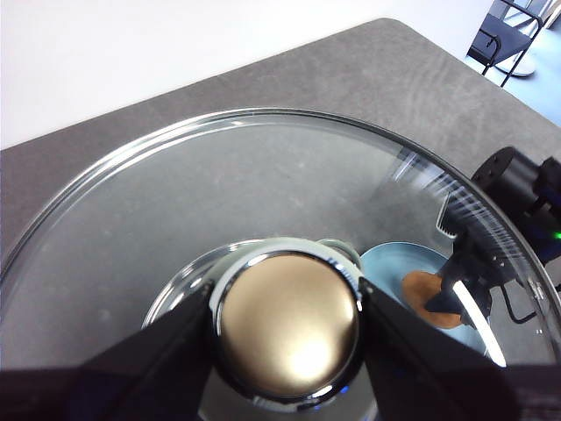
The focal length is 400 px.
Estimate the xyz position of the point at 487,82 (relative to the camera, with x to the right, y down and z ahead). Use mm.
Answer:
(470, -302, 937)

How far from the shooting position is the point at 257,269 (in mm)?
108

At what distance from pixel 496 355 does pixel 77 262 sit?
0.702 feet

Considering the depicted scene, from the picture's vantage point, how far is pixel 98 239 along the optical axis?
189mm

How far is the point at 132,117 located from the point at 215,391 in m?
0.696

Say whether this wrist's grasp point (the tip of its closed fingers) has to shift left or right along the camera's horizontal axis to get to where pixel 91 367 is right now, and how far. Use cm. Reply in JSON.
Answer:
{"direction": "left", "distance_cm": 3.8}

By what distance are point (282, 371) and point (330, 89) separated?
81.7 cm

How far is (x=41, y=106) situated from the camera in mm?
635

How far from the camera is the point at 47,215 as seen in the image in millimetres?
175

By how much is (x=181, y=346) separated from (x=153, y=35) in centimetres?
69.4

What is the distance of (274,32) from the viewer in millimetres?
850

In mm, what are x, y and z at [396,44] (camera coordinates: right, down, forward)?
(272, -415, 995)

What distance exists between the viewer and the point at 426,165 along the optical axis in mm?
224

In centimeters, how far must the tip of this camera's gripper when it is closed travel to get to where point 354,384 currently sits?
4.8

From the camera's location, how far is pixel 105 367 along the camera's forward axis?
3.09 inches

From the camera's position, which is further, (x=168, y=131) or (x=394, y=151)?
(x=394, y=151)

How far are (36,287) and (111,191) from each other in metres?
0.052

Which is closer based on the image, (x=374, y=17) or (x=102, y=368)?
(x=102, y=368)

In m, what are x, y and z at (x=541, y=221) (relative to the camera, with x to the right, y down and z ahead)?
(0.232, 0.010, 0.365)

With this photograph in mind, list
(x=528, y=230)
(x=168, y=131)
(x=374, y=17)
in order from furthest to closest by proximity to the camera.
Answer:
1. (x=374, y=17)
2. (x=528, y=230)
3. (x=168, y=131)

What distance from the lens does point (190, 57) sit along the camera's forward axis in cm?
75.5

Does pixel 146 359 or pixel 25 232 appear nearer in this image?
pixel 146 359

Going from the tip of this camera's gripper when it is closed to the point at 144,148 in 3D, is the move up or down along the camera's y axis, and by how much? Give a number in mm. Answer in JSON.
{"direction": "up", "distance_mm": 58}

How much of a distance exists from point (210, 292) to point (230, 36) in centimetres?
76.2

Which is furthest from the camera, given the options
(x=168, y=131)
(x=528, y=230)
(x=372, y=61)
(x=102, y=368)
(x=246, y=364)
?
(x=372, y=61)

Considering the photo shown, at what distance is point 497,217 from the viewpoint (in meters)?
0.204

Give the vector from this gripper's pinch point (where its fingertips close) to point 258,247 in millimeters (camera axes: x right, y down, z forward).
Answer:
(-8, -17, -21)
